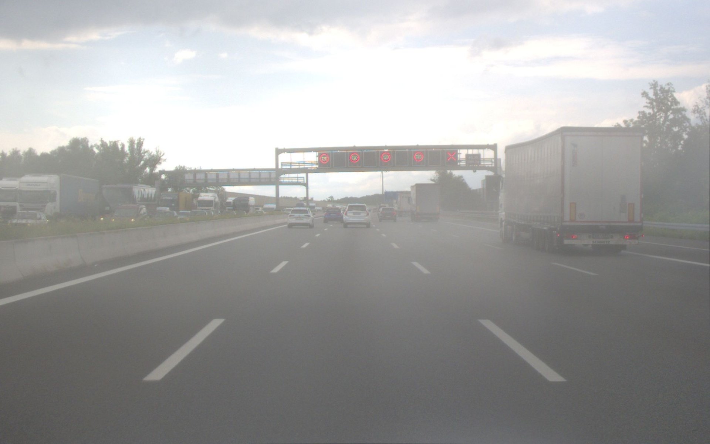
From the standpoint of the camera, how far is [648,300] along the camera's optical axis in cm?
2109

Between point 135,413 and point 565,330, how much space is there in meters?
7.72

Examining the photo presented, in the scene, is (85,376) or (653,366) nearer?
(85,376)

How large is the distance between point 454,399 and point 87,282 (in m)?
16.1

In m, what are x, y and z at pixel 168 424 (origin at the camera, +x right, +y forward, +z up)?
(-1.30, 8.94, -1.45)

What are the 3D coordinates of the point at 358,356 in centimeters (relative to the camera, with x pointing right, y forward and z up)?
(6, 1291, -141)

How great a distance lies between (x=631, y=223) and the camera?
3822cm

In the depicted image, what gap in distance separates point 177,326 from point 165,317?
1347mm

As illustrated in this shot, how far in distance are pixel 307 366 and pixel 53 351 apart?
3058mm

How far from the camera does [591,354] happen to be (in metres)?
13.3

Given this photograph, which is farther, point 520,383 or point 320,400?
point 520,383

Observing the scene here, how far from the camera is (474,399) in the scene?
1011 centimetres

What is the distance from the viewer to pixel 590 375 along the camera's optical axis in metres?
11.7

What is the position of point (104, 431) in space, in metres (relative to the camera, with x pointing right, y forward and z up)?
(-1.70, 8.67, -1.45)

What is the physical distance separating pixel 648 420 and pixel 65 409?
432 cm

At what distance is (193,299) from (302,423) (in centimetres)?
1203

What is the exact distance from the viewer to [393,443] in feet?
27.0

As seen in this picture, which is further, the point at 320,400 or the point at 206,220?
the point at 206,220

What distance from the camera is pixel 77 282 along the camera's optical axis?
24723mm

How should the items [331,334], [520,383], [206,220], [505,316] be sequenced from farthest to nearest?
[206,220], [505,316], [331,334], [520,383]

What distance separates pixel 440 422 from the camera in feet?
29.7

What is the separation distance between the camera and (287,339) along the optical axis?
47.8 feet

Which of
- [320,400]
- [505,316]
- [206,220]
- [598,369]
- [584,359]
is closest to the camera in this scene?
[320,400]
